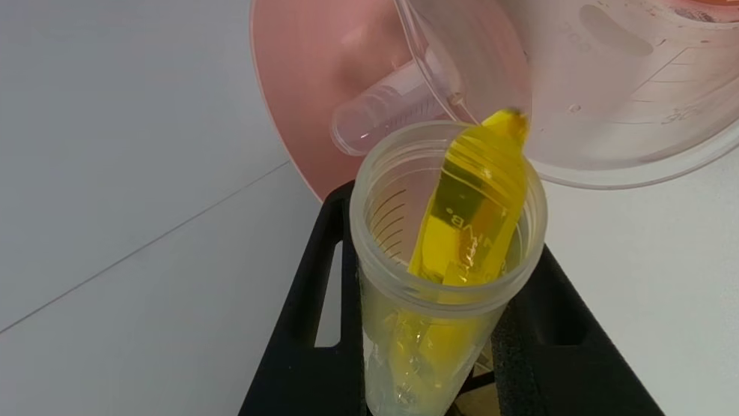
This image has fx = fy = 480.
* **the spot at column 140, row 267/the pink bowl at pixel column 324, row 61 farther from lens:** The spot at column 140, row 267
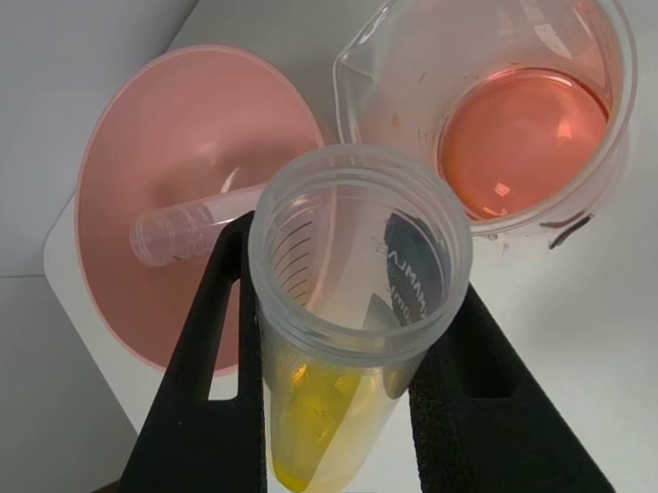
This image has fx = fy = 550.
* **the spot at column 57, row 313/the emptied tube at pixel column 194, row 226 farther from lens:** The spot at column 57, row 313
